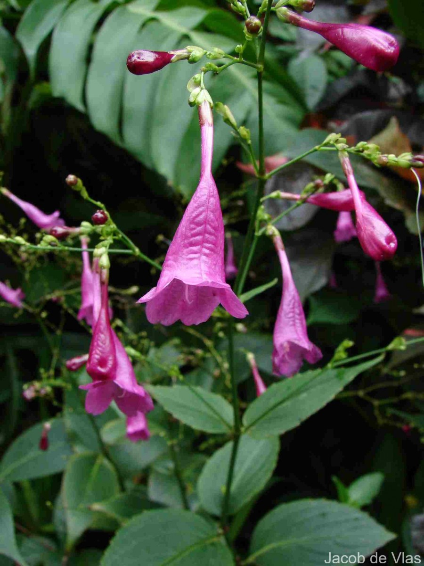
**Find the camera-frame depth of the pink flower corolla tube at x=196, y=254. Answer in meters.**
0.121m

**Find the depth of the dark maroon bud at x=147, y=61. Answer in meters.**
0.122m

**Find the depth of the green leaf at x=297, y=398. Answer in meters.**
0.160m

